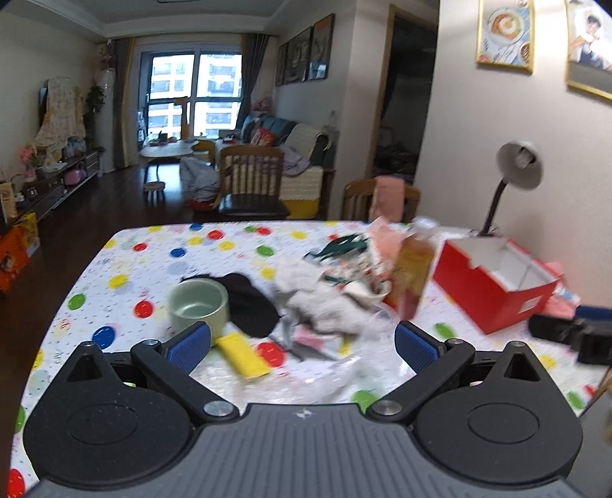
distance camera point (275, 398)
about 335 millimeters
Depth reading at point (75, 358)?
about 68 millimeters
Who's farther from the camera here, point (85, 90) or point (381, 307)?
point (85, 90)
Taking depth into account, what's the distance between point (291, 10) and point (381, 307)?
about 3592 millimeters
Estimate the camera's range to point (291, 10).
about 2462 millimeters
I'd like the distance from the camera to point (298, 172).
about 2082 millimeters
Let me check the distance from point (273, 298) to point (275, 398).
about 208 millimeters
